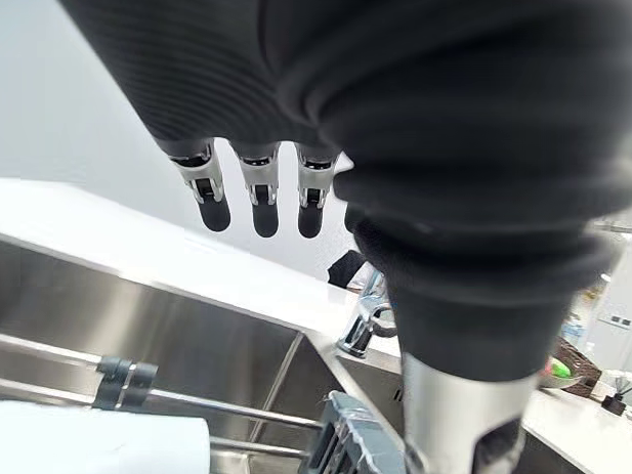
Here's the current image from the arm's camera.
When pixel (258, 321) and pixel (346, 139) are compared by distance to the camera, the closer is pixel (346, 139).
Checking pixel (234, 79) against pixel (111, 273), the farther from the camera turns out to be pixel (111, 273).
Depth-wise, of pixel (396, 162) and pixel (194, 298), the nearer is pixel (396, 162).
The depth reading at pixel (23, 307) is 320mm.
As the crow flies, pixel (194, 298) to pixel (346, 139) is 363mm.
